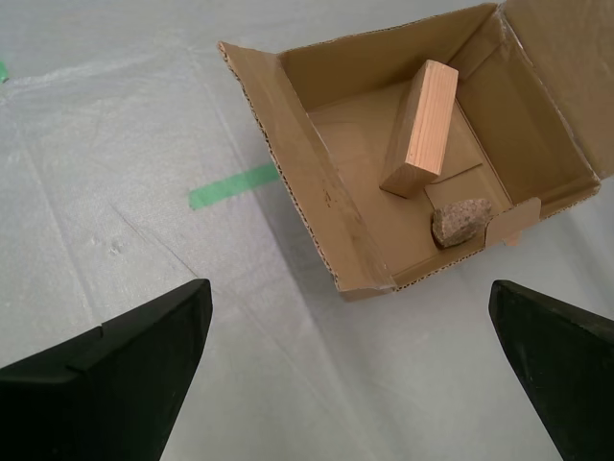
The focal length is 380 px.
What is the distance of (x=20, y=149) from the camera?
332 millimetres

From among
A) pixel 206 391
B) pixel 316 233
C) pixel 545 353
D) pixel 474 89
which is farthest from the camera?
pixel 474 89

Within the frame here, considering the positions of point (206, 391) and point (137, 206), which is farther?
point (137, 206)

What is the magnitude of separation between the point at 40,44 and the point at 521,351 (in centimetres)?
47.0

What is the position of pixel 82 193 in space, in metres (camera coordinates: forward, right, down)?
(0.334, -0.208, -0.036)

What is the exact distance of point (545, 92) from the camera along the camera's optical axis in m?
0.352

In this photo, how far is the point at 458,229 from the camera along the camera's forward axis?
0.384 meters

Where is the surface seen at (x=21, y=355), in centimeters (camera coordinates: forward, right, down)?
(29.3, -23.1, 9.6)

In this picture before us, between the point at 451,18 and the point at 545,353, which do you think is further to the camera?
the point at 451,18

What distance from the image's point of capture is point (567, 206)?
0.329m

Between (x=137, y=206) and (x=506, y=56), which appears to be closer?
(x=137, y=206)

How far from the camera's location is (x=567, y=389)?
3.04 inches

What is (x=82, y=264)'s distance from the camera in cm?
31.8

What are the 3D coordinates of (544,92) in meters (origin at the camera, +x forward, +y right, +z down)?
(0.352, 0.217, -0.134)

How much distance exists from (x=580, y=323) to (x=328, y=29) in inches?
17.87

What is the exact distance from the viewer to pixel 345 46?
1.053 ft

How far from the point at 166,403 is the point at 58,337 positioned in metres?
0.285

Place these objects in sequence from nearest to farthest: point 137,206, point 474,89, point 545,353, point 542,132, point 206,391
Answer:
point 545,353 → point 206,391 → point 137,206 → point 542,132 → point 474,89

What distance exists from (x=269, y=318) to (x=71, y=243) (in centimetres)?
18.3

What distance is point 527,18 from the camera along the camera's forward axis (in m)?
0.346

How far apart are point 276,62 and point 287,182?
12.8 cm

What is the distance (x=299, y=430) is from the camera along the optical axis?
32.8cm

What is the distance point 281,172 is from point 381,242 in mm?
200
